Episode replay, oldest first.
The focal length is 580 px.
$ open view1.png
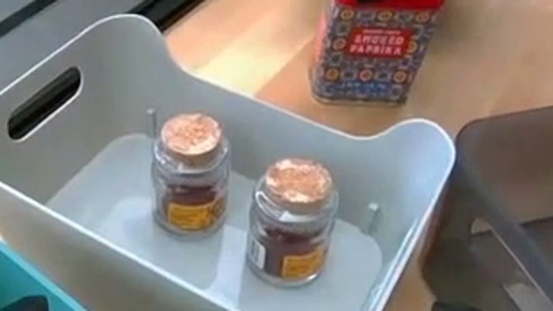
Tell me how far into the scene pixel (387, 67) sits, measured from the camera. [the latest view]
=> ~40.6 cm.
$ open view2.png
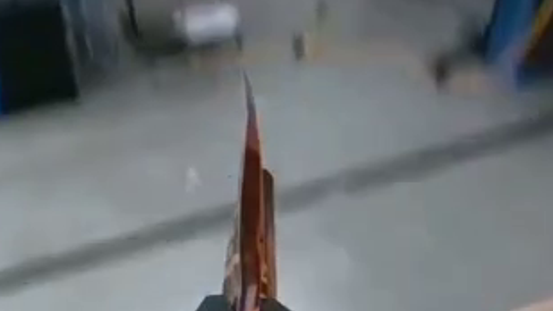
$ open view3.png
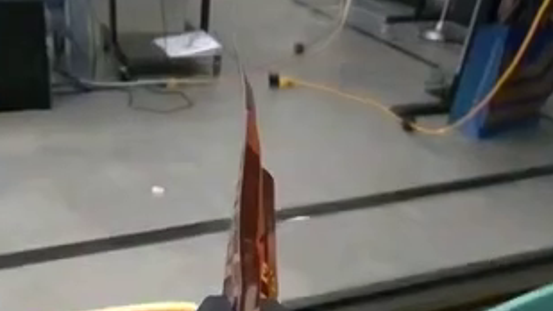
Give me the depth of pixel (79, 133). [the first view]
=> ~32.4 cm.
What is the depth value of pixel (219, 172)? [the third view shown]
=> ~217.5 cm.
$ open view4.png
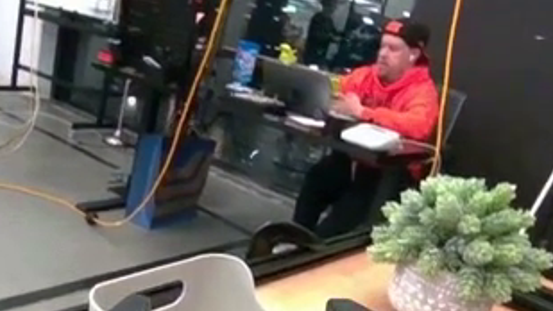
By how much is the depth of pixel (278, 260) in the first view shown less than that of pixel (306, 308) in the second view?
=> 123.4 cm.
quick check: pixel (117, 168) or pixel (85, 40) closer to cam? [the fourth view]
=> Pixel (117, 168).
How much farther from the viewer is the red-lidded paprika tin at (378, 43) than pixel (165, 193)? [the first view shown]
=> ~9.9 cm.
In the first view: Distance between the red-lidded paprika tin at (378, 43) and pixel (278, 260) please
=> ~17.4 cm.
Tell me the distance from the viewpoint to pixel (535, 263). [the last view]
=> ~54.2 cm.
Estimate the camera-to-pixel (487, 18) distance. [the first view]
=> ~52.4 cm.
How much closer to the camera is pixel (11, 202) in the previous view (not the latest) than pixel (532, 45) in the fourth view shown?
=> 112.7 cm.
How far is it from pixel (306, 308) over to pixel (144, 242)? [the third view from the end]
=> ~55.7 cm.
